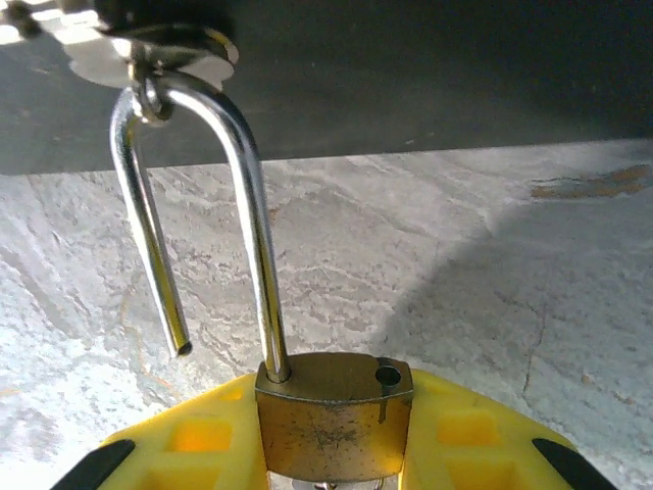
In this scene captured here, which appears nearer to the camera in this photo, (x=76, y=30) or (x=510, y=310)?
(x=76, y=30)

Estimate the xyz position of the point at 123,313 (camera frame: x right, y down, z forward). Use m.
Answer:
(-0.063, 0.021, 0.122)

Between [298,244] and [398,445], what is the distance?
5.4 centimetres

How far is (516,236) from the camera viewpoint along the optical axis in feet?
0.30

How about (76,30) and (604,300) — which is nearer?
(76,30)

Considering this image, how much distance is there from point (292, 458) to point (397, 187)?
6.5cm

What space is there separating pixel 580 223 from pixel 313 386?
0.07 meters

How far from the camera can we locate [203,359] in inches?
4.44

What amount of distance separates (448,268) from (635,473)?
56 millimetres

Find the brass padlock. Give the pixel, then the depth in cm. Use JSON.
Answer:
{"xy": [335, 413], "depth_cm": 7.0}

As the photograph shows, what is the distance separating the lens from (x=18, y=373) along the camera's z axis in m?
0.13

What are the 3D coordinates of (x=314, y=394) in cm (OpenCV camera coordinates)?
(-0.2, 2.7, 7.1)

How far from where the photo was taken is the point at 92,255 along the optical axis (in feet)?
0.42

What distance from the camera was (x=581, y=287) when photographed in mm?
87

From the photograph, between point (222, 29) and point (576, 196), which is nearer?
point (222, 29)

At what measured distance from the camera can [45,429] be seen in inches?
5.03

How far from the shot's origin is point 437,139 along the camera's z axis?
92 mm

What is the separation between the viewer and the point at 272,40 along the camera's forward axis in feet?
0.20
